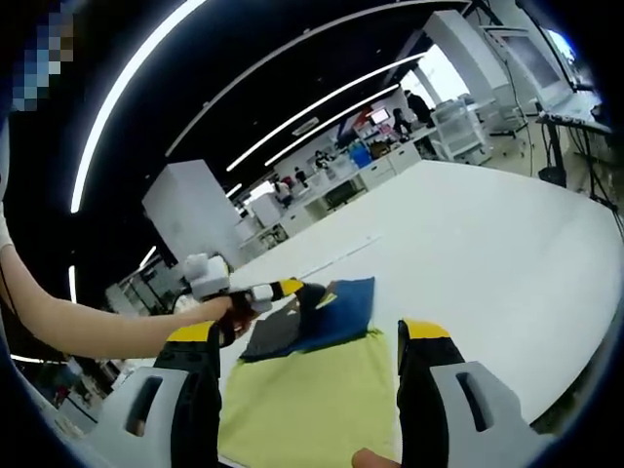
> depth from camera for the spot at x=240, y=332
About 28.3 cm.
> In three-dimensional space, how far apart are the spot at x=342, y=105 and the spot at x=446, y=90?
About 351.5 cm.
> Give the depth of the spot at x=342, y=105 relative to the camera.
About 583.1 cm.
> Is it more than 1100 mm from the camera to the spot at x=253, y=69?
Yep.
